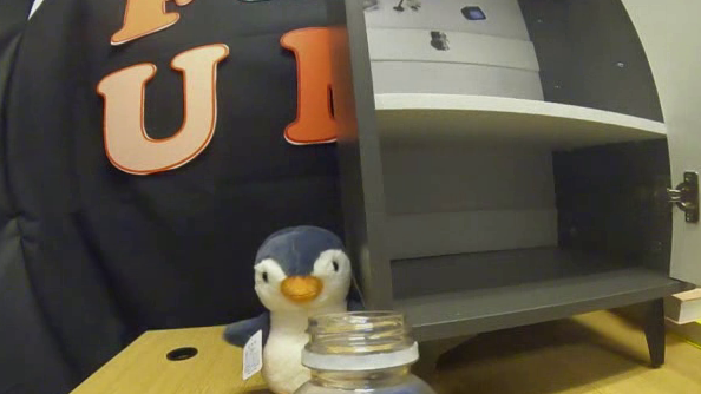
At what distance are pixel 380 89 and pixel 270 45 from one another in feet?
1.121

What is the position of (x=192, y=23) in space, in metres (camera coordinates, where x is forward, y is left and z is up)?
(0.769, 0.368, 0.503)

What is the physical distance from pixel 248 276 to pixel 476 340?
1.515ft

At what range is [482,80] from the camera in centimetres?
59.7

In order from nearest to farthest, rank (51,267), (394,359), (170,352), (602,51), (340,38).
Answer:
(394,359), (340,38), (602,51), (170,352), (51,267)

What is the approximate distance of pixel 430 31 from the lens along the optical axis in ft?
1.988

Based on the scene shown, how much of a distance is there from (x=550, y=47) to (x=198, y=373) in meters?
0.844

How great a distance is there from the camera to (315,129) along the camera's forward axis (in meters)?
0.735

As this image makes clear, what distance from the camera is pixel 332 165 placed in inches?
29.25

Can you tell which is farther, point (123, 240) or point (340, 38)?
point (123, 240)

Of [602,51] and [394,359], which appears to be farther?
[602,51]

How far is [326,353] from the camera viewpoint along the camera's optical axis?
0.351 ft

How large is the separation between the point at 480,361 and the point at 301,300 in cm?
26.8

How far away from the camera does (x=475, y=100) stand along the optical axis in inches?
11.45

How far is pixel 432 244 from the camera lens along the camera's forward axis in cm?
54.5

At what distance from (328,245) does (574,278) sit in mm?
264

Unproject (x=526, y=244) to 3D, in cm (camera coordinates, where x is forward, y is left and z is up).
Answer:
(56.0, -28.5, -7.6)

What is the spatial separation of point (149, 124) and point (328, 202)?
44.5cm

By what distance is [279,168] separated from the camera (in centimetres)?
73.8

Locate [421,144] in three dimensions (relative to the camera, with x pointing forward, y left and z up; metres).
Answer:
(0.509, -0.096, 0.084)

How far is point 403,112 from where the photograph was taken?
0.977 feet

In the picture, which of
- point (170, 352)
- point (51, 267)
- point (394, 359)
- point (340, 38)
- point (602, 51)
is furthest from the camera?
point (51, 267)

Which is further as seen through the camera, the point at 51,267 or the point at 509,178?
the point at 51,267
